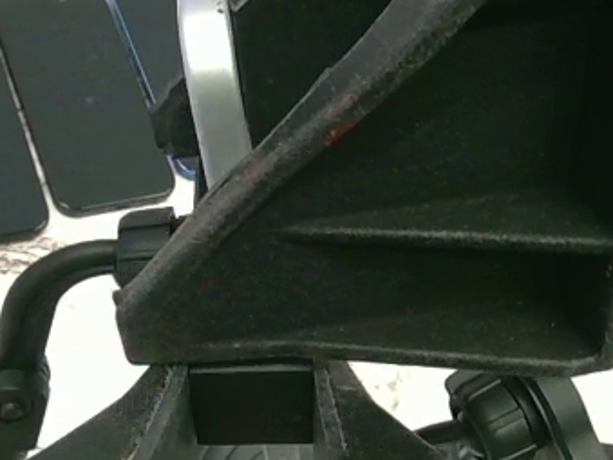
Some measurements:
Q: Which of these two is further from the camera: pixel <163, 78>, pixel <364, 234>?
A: pixel <163, 78>
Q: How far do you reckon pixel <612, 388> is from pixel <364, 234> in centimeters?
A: 46.9
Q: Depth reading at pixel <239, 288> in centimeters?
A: 11.4
